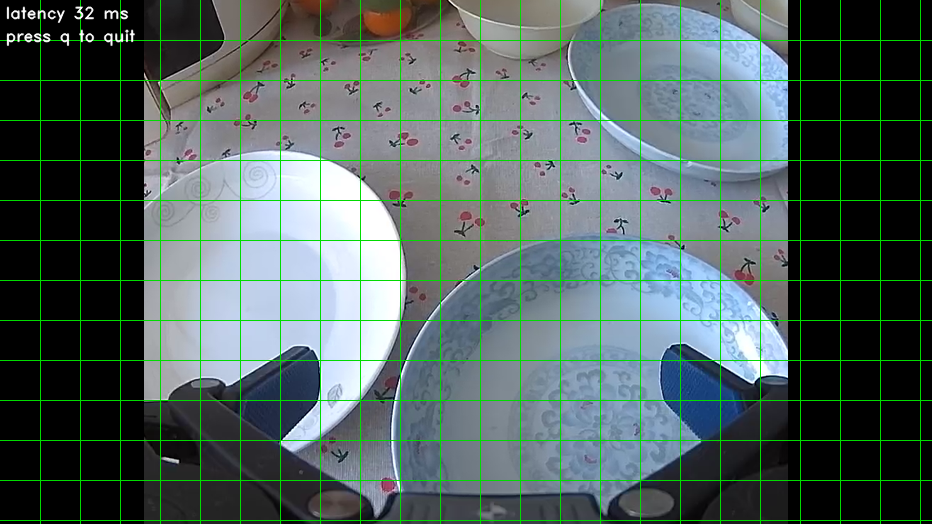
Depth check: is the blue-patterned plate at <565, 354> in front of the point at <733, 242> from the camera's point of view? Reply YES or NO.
YES
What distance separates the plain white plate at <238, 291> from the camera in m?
0.265
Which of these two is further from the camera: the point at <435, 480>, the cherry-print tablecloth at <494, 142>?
cherry-print tablecloth at <494, 142>
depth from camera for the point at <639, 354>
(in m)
0.235
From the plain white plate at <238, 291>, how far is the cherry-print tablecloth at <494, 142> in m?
0.174
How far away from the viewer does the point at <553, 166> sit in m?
0.307
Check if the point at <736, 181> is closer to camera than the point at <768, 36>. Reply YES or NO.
YES
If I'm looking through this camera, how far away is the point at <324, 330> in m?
0.252
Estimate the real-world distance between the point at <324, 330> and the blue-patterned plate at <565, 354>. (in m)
0.116
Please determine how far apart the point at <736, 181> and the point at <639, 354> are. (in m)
0.144
